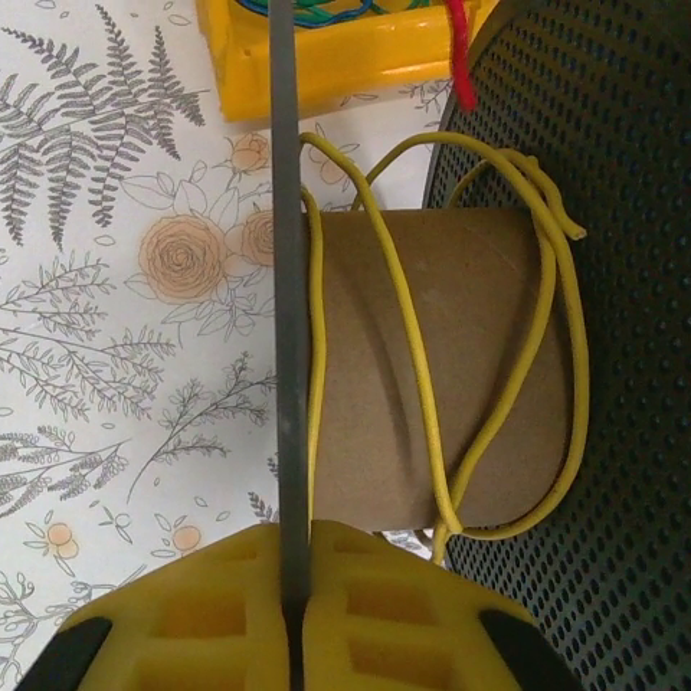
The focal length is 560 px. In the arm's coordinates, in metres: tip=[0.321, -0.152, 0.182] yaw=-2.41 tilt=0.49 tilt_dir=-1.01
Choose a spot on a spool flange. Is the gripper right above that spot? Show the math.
Spool flange: pixel (284, 258)
Where the gripper would land: (260, 430)
Offset right in the image ~ -0.004 m
Offset up in the image ~ 0.044 m
Image right, in the arm's axes = (cos(yaw), sin(yaw)) = (cos(-2.41), sin(-2.41)) = (-0.744, -0.668)
Image up, in the arm's axes = (-sin(yaw), cos(yaw)) = (0.668, -0.744)
Move = offset right * image right + offset up * image up = -0.004 * (-0.744, -0.668) + 0.044 * (0.668, -0.744) = (0.032, -0.030) m
Goal = tip + move = (0.321, -0.152) + (0.032, -0.030) = (0.353, -0.182) m
Distance to move = sqrt(0.032**2 + (-0.030)**2) = 0.044 m
Lined up (within 0.02 m)? 0.044 >= 0.02, so no
